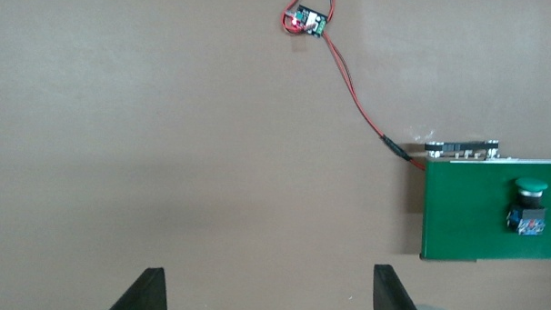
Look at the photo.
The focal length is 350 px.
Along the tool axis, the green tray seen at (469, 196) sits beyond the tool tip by 34.5 cm.
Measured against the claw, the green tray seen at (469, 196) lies right.
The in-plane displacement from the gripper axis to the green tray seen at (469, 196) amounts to 26.7 cm right and 4.9 cm down.
